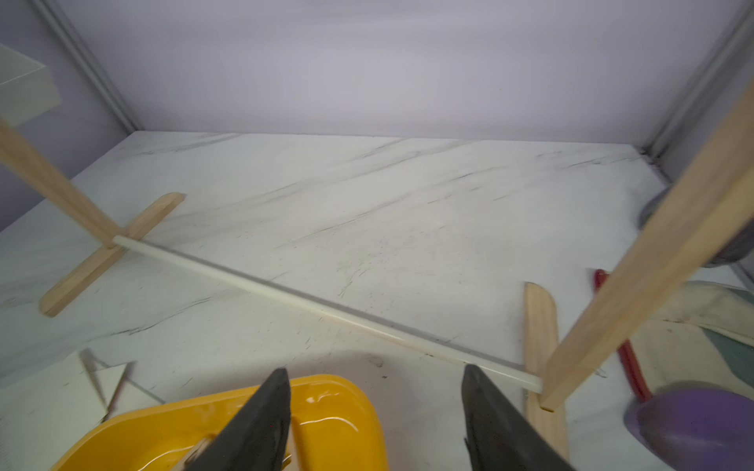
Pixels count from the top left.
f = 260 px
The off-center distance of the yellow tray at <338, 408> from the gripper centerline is 3.1 centimeters left.
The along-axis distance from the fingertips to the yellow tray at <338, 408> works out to 8.2 centimeters.
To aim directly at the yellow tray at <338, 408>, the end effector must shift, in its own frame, down.
